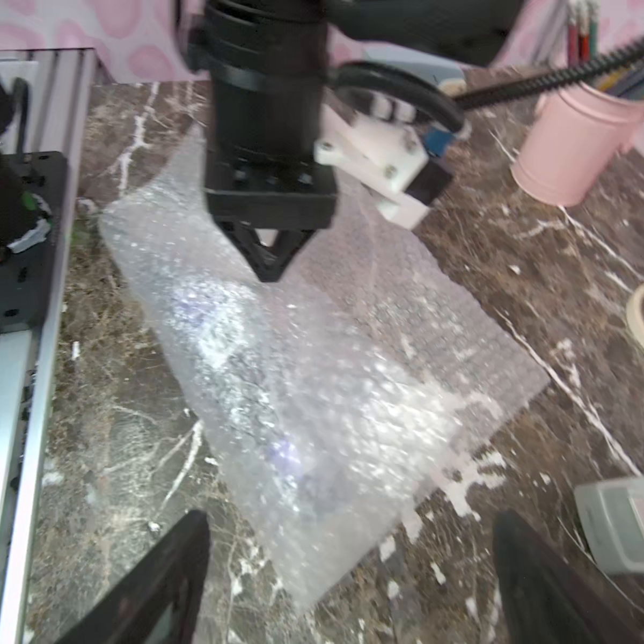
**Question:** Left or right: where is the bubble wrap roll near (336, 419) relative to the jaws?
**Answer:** left

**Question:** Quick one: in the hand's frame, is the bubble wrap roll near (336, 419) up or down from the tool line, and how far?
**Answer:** down by 9.5 cm

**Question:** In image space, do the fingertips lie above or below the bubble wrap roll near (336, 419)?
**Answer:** below

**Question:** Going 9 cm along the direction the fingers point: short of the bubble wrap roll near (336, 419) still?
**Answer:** yes

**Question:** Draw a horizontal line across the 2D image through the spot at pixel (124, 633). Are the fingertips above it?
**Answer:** yes

